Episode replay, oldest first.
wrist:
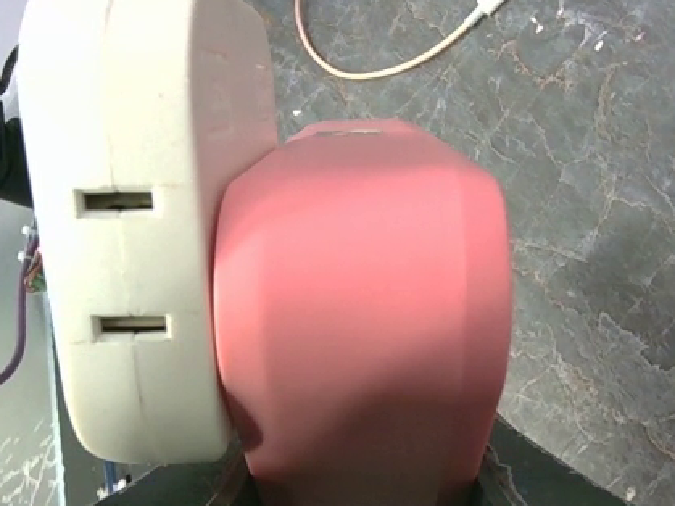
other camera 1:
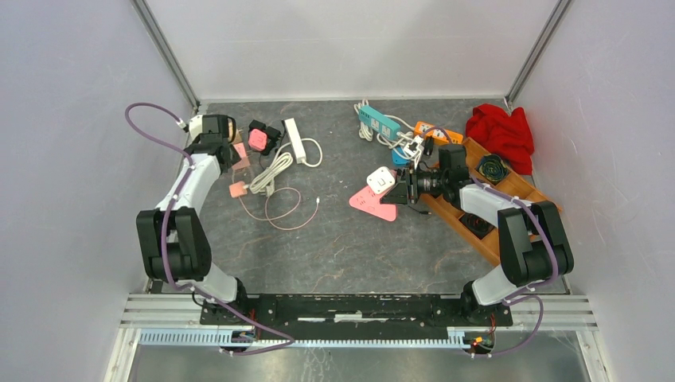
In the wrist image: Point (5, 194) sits 52.4cm from the camera.
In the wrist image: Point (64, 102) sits 6.8cm from the camera.
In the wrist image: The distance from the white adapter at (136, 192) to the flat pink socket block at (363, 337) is 2.7cm.
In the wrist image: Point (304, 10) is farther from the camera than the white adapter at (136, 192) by 34.9cm.
